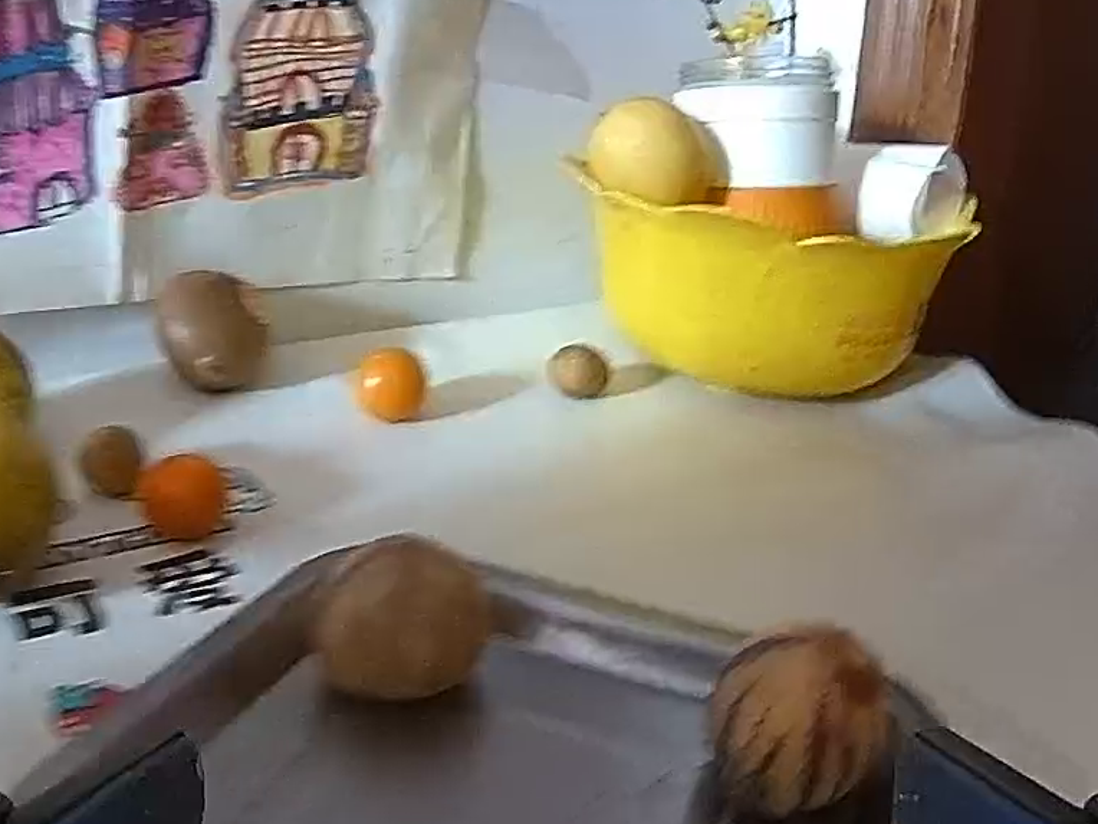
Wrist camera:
the small tan ball-like fruit at (404, 619) depth (from camera): 0.291 m
the small tan ball-like fruit at (404, 619)_width: 0.050 m
gripper opening for the pale round fruit at (651, 151): 0.065 m
